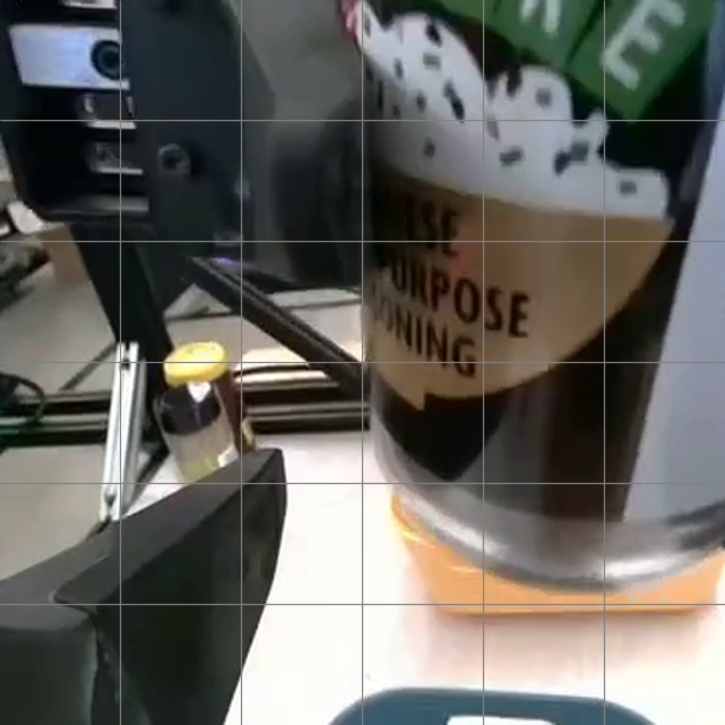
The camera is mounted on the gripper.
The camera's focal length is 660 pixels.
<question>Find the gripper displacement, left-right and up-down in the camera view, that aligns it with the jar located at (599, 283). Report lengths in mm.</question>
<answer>Right 3 mm, then up 42 mm.</answer>
